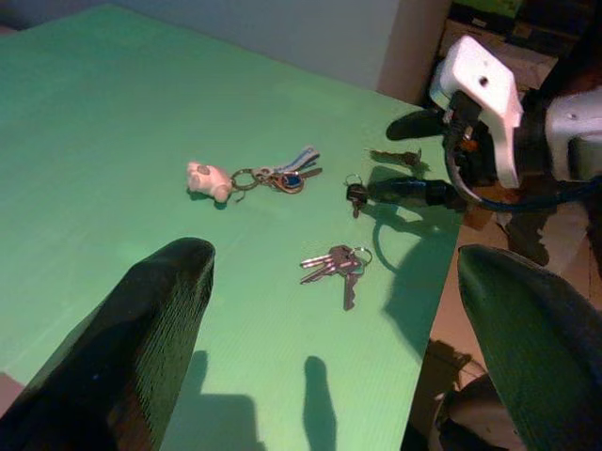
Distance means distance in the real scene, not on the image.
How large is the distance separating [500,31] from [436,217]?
79.1 centimetres

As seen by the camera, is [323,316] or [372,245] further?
[372,245]

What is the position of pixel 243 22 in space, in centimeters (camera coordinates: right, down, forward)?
(-8.2, -28.2, 51.8)

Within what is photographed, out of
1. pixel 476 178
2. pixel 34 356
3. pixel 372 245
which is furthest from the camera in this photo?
pixel 372 245

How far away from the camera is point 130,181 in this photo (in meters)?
0.348

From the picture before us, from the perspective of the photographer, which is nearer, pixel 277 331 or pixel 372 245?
pixel 277 331

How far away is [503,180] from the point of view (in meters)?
0.266

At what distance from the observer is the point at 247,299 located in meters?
0.287

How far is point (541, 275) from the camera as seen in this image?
7.6 centimetres

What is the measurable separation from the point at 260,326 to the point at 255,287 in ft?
0.108

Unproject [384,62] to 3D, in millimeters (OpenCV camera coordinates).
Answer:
(101, -207, 475)

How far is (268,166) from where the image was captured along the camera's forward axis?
383 millimetres

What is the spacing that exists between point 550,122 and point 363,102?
10.78 inches

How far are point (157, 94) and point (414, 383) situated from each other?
40.5 cm

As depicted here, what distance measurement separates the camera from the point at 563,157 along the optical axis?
0.243m

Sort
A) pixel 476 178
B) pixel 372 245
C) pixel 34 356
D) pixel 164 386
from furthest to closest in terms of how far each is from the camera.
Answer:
pixel 372 245
pixel 476 178
pixel 34 356
pixel 164 386

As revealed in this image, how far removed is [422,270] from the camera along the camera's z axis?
326 mm

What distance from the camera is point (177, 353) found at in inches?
3.12

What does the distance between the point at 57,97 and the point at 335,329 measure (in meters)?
0.393

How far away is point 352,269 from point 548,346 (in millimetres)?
249

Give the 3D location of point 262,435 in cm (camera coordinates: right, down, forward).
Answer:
(-2.4, 12.6, 23.1)

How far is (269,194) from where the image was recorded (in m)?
0.359
